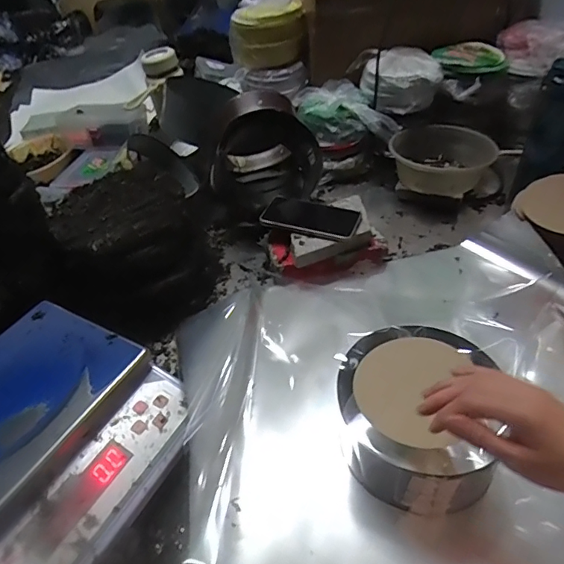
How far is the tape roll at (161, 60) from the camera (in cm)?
118.8
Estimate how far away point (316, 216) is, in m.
0.801
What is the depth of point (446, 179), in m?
0.898
